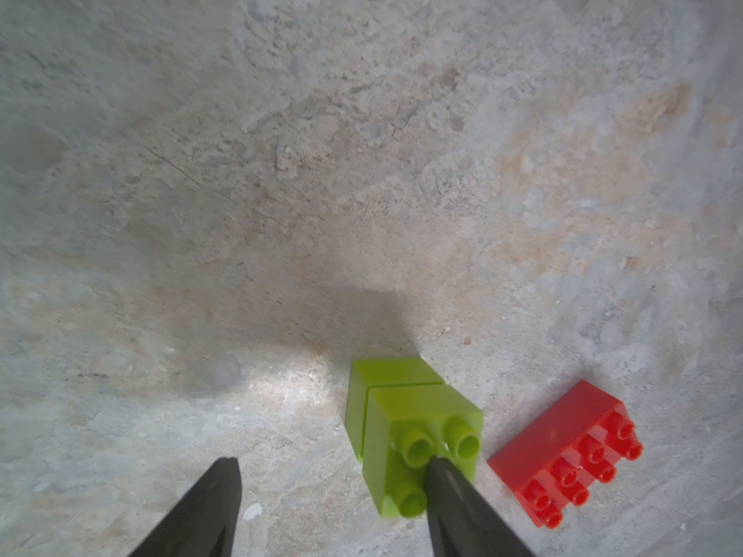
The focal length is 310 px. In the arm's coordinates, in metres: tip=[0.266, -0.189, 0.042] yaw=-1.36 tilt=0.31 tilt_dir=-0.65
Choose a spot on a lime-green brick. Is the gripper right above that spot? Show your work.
Lime-green brick: pixel (421, 422)
Where the gripper would land: (315, 405)
Gap right in the picture ≈ 0.025 m
Gap up in the picture ≈ 0.016 m (measured parallel to the ground, though from here the point appears below the landing spot)
Picture right, in the arm's axes = (cos(yaw), sin(yaw)) = (cos(-1.36), sin(-1.36)) = (0.209, -0.978)
Picture up, in the arm's axes = (-sin(yaw), cos(yaw)) = (0.978, 0.209)
Move = gap right × picture right + gap up × picture up = 0.025 × (0.209, -0.978) + 0.016 × (0.978, 0.209) = (0.021, -0.021) m
Target = tip + move = (0.266, -0.189) + (0.021, -0.021) = (0.287, -0.210) m
Length of the move = √(0.021² + (-0.021)²) = 0.030 m
Lined up (within 0.02 m)? 0.030 ≥ 0.02, so no
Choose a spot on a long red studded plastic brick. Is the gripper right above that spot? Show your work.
Long red studded plastic brick: pixel (564, 453)
Where the gripper would land: (315, 405)
Gap right in the picture ≈ 0.109 m
Gap up in the picture ≈ -0.029 m
Picture right, in the arm's axes = (cos(yaw), sin(yaw)) = (cos(-1.36), sin(-1.36)) = (0.209, -0.978)
Picture up, in the arm's axes = (-sin(yaw), cos(yaw)) = (0.978, 0.209)
Move = gap right × picture right + gap up × picture up = 0.109 × (0.209, -0.978) + (-0.029) × (0.978, 0.209) = (-0.006, -0.113) m
Target = tip + move = (0.266, -0.189) + (-0.006, -0.113) = (0.260, -0.302) m
Length of the move = √((-0.006)² + (-0.113)²) = 0.113 m
Lined up (within 0.02 m)? 0.113 ≥ 0.02, so no
